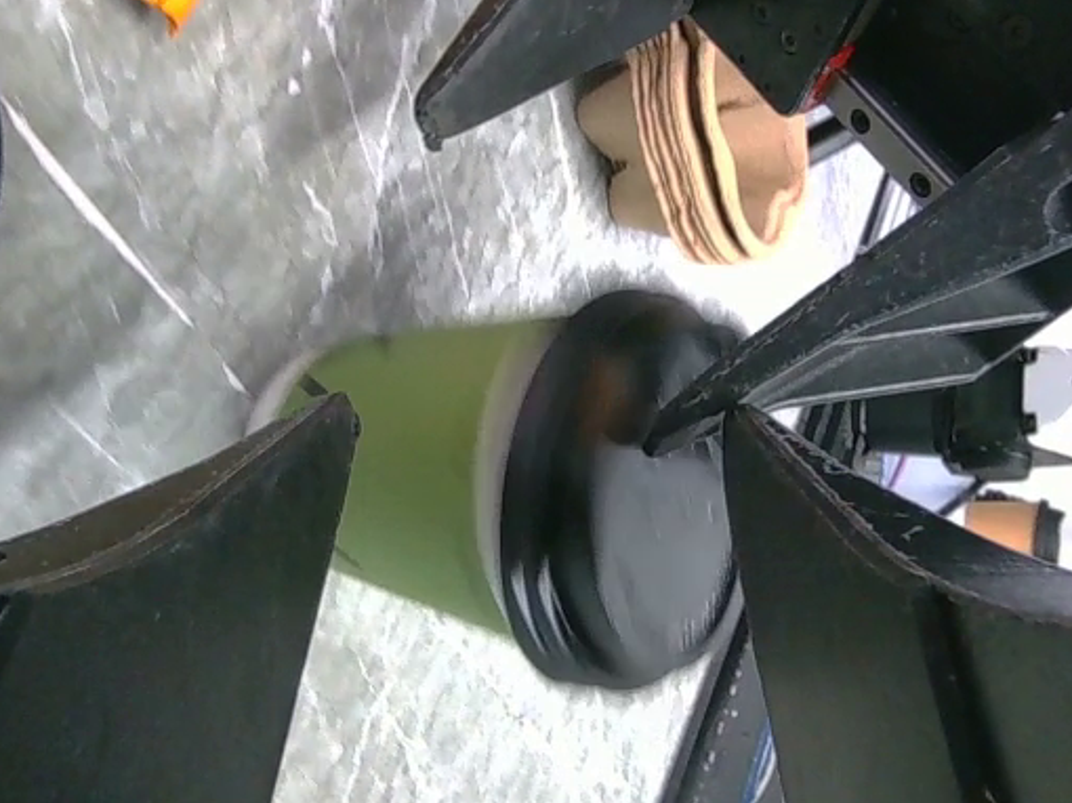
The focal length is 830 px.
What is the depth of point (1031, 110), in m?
0.15
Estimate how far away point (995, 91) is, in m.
0.16
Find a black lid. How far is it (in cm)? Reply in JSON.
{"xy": [619, 577], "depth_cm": 15.9}
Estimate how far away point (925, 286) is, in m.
0.12
